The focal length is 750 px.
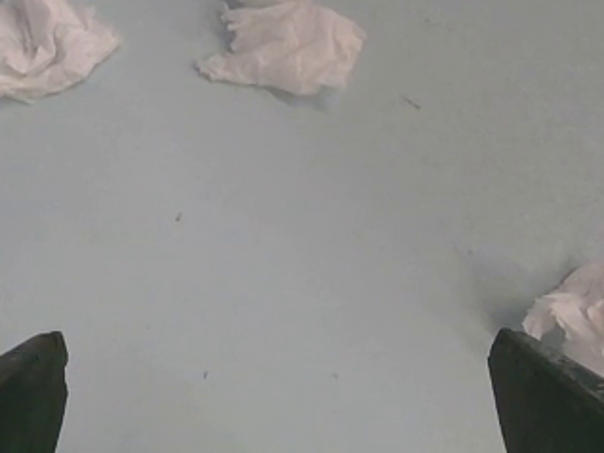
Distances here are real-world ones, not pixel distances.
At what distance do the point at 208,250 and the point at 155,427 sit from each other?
8.0cm

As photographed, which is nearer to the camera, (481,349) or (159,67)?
(481,349)

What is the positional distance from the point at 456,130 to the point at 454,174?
0.81 inches

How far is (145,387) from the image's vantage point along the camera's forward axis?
0.32 m

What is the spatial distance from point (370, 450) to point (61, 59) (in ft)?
0.74

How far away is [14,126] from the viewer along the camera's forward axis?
0.35m

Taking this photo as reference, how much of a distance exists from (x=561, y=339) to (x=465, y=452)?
0.200 ft

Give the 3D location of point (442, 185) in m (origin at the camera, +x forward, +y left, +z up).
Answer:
(0.332, -0.062, 0.018)

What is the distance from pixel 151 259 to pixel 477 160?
0.15 metres

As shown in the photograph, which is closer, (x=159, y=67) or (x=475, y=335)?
(x=475, y=335)

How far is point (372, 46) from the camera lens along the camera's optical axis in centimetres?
34.9

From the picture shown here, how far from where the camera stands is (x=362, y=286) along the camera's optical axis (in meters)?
0.32

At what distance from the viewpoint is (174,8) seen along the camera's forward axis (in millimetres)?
360

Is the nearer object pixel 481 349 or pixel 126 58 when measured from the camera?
pixel 481 349

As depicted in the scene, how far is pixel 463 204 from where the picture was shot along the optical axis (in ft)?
1.08

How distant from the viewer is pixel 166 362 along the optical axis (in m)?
0.32

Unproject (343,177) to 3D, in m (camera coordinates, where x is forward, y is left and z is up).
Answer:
(0.336, -0.019, 0.022)

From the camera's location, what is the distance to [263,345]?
1.053 feet

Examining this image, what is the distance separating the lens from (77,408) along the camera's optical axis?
1.049 feet

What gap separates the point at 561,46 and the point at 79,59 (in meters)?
0.22

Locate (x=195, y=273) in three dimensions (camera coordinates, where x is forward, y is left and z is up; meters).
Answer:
(0.330, 0.048, -0.021)
